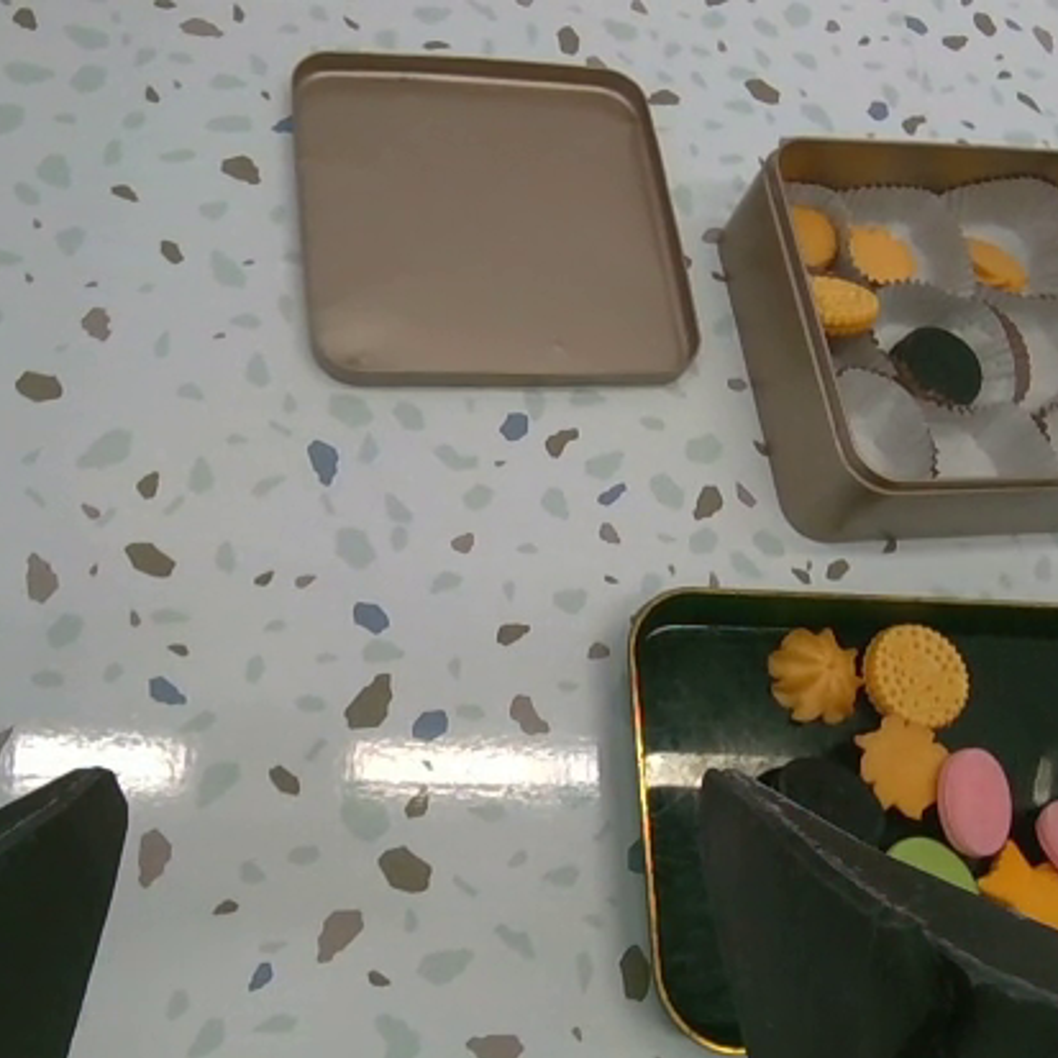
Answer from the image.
To push the dark round @ (933, 357) off the farther of the photo's left and right edges, which side of it do I poke, right or left?
[A] right [B] left
A
Panning which way, right or left, would bring the dark round @ (933, 357) through the centre of the view before it exits?
[A] right [B] left
A
